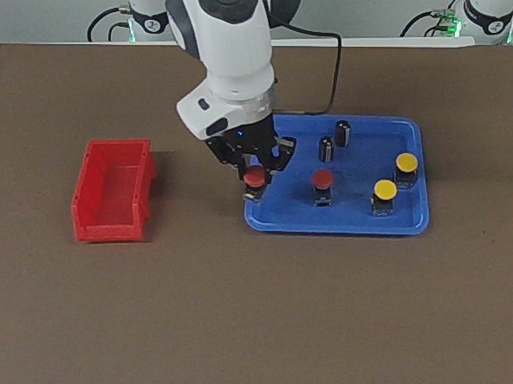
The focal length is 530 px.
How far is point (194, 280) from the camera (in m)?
0.906
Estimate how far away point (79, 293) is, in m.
0.891
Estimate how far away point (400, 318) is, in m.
0.877
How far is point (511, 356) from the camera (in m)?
0.844
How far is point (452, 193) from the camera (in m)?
1.018
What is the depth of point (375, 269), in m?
0.925
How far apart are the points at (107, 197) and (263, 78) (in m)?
0.493
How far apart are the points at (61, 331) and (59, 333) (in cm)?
0.4
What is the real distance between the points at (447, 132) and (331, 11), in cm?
100.4
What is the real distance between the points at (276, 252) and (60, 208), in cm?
41.0
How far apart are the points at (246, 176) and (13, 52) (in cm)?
73.7
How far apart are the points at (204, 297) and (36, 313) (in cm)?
27.1
